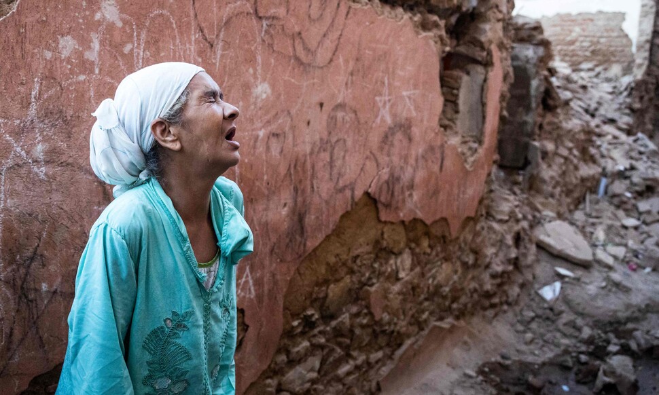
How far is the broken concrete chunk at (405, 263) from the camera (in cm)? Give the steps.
Edges: (405, 248), (405, 277)
True span ≈ 18.6 cm
Span in the image = 277 − 248 = 29 px
Focal length ≈ 540 px
Distance from the camera = focal length × true span ÷ span in the image = 540 × 18.6 ÷ 29 = 346.3 cm
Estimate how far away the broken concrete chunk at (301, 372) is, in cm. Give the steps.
Edges: (281, 389), (320, 354)
True span ≈ 27.3 cm
Span in the image = √((320 − 281)² + (389 − 354)²) = 52 px
Distance from the camera = focal length × true span ÷ span in the image = 540 × 27.3 ÷ 52 = 283.5 cm
